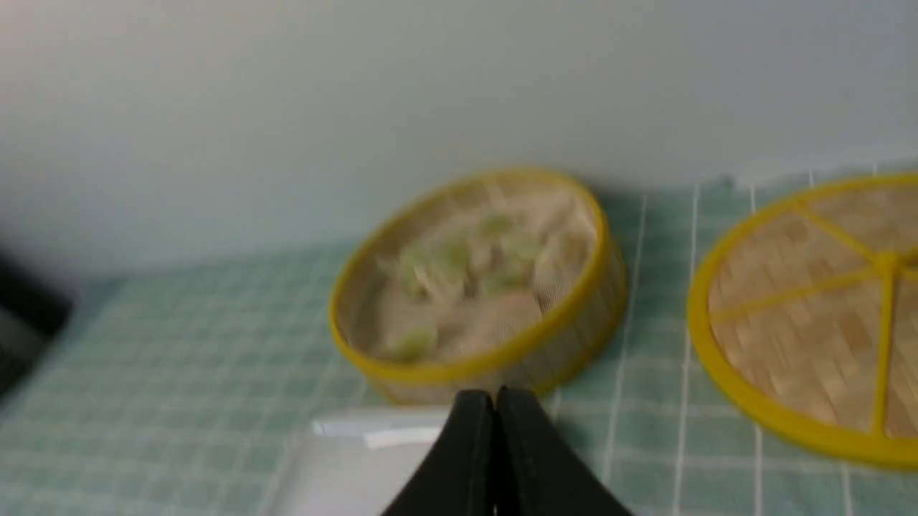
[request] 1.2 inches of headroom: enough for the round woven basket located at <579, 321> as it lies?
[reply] No.
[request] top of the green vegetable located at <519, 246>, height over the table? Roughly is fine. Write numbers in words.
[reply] Two inches.
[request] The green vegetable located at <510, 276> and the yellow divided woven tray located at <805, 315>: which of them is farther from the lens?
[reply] The green vegetable.
